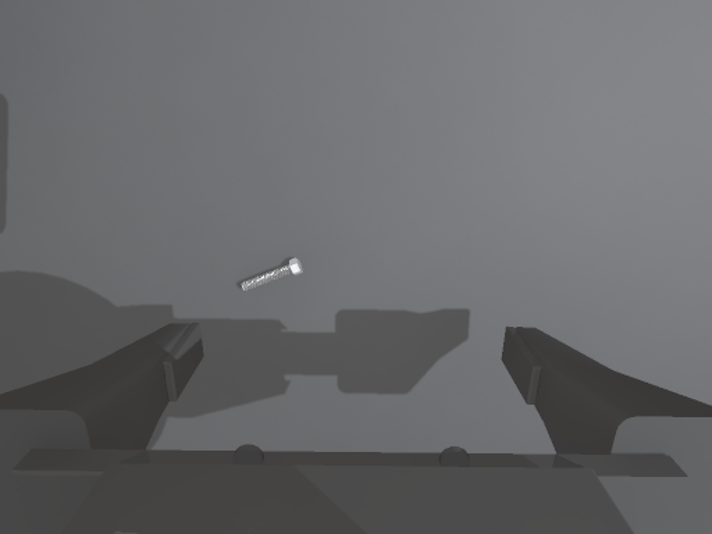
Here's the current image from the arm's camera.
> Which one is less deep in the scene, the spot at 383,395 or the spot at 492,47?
spot at 492,47
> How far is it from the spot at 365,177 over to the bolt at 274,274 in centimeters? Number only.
4.2
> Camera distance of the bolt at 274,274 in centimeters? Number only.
14.3
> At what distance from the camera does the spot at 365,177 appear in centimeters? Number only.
13.7
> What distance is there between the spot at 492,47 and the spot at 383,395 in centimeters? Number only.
11.6
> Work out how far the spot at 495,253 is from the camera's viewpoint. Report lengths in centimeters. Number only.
14.4
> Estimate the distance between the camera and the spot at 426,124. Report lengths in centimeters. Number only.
13.2
